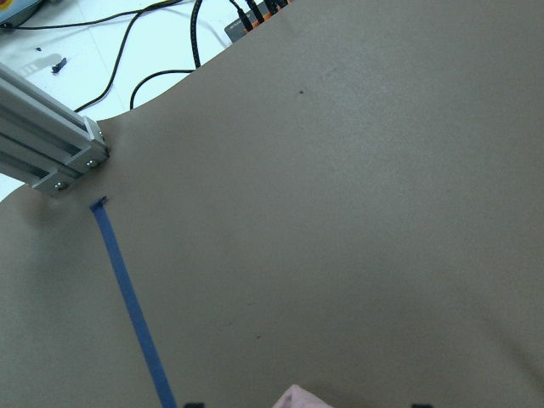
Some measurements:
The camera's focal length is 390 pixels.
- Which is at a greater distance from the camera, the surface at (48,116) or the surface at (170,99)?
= surface at (170,99)
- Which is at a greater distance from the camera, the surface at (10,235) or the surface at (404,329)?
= surface at (10,235)
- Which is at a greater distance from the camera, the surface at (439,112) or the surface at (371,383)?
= surface at (439,112)
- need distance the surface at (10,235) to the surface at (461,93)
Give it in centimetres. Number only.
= 37.7
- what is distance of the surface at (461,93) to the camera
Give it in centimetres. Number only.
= 26.3
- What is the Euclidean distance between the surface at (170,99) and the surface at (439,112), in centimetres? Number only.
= 21.4
